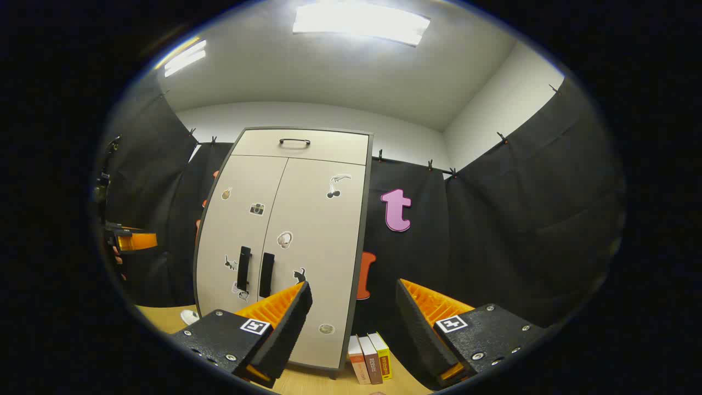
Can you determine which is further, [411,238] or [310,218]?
[411,238]

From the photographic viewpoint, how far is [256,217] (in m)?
0.469

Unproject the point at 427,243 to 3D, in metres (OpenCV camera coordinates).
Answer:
(0.437, 0.277, 0.927)

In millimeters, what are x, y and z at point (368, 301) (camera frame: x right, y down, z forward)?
(83, 586, 773)

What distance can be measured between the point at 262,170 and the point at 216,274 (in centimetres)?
42.0

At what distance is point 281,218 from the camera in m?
0.476

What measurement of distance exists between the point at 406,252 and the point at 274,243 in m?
0.717

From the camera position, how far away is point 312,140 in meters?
0.596

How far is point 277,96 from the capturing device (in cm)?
192.7

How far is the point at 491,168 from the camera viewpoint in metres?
0.743

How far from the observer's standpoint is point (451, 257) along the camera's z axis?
0.888 m

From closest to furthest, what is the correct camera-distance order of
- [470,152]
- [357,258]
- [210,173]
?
[357,258], [210,173], [470,152]

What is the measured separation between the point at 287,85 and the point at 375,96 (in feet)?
3.984

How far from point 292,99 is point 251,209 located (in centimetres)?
236.9

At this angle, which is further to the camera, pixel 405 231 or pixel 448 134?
pixel 448 134

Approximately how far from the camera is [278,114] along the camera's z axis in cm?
194.5

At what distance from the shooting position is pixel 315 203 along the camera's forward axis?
50.1 centimetres

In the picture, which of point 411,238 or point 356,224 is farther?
point 411,238

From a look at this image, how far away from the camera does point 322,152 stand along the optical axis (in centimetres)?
57.5

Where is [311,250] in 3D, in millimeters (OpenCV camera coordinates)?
(-109, 151, 449)

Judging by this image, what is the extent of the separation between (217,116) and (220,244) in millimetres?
2591

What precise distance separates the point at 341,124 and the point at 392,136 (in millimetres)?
680

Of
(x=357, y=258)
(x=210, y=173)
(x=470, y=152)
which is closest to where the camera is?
(x=357, y=258)
